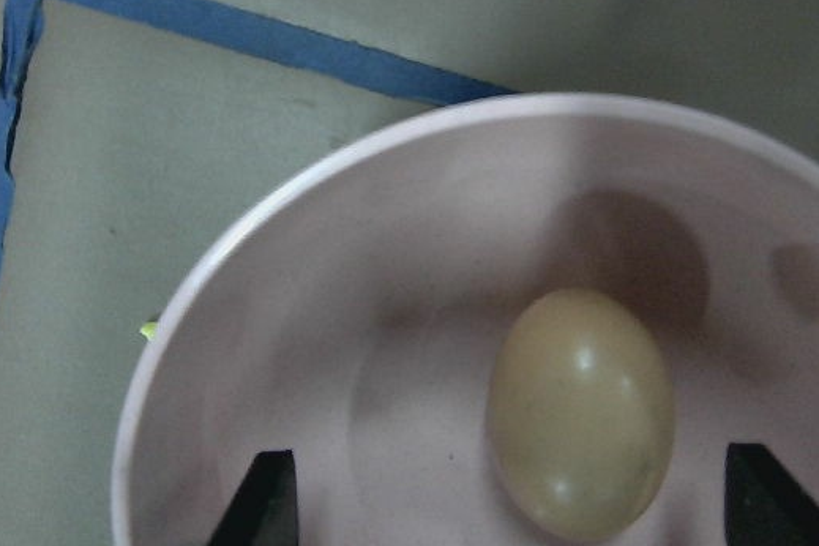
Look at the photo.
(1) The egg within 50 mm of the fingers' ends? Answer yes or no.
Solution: yes
